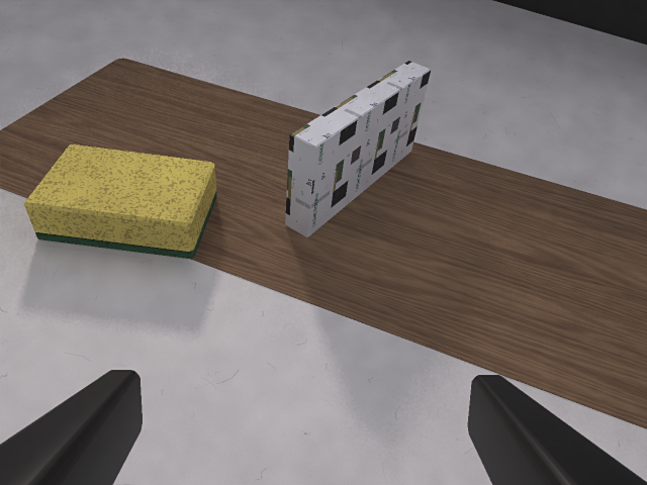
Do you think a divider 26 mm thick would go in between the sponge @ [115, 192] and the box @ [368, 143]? yep
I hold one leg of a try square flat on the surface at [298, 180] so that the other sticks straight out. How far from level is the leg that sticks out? 0°
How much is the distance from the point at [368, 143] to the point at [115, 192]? 181 mm
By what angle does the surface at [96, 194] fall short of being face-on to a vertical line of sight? 0°
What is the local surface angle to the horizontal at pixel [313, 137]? 0°
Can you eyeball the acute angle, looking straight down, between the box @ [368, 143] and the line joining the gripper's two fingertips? 53°
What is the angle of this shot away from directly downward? 46°
